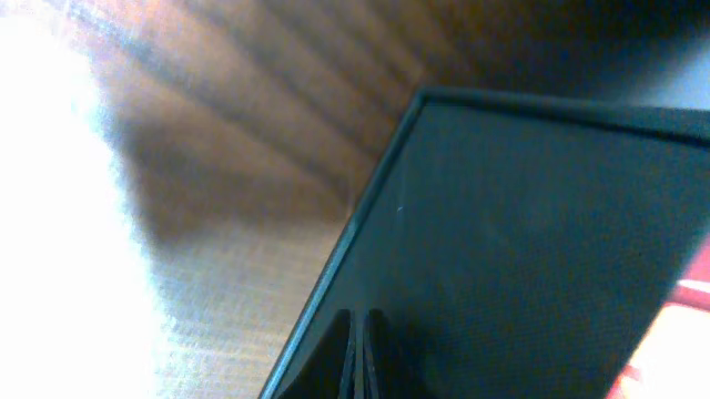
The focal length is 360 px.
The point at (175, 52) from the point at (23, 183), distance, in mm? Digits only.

43

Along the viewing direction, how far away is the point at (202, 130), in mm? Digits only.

89

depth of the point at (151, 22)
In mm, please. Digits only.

77

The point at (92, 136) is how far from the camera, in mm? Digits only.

79

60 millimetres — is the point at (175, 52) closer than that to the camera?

no

